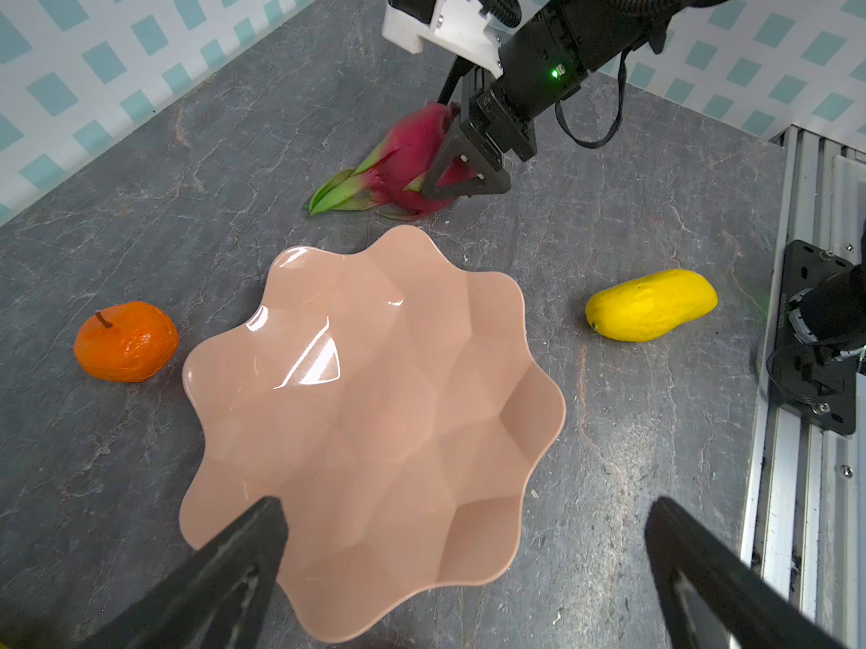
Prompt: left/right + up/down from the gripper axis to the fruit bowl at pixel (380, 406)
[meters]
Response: 0.066 meters left, 0.112 meters down

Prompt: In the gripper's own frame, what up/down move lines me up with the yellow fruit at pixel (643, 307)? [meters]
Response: 0.050 meters down

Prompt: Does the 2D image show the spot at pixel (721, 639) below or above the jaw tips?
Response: below

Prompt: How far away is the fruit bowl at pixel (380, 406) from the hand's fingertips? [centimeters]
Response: approximately 21.9 centimeters

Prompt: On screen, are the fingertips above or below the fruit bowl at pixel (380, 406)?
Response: below

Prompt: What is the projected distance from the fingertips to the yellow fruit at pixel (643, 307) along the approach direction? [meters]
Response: approximately 0.222 meters

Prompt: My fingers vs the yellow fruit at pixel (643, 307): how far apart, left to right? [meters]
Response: 0.161 meters right

